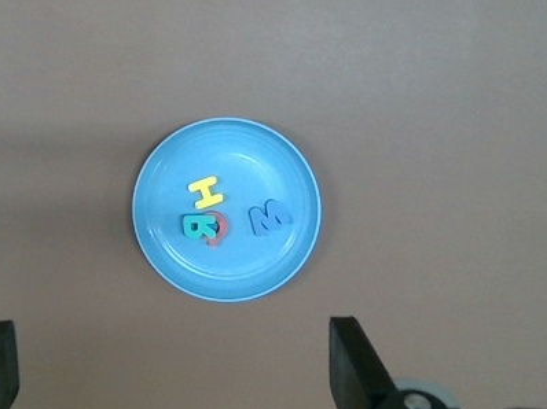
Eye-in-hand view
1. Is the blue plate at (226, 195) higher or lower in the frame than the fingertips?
higher
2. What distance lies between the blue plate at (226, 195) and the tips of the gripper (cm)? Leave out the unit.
41.1
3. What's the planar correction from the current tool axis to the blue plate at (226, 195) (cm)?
right by 3.3, then down by 5.6
